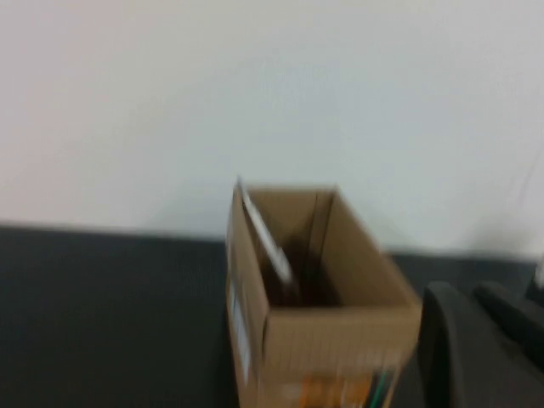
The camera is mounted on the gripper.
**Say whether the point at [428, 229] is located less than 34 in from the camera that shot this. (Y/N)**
Y

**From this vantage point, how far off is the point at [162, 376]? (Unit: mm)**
431 mm

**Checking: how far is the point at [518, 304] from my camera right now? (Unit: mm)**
98 mm

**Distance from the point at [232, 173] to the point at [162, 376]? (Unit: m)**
0.256 m

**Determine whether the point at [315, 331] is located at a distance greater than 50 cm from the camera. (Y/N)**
N

